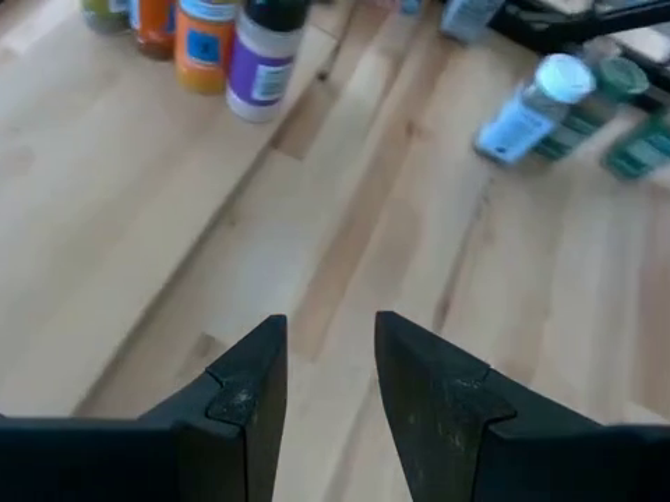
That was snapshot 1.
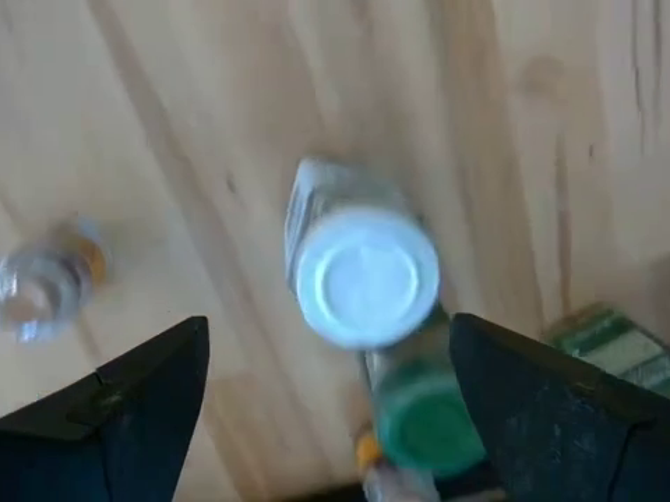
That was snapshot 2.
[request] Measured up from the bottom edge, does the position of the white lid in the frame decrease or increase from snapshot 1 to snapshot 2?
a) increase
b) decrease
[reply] b)
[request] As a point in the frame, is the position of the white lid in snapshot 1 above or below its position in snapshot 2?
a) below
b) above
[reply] b)
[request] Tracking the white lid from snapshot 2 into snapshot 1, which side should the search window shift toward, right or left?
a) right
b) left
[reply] a)
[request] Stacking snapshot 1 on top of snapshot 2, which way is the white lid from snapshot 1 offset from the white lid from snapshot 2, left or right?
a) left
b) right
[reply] b)
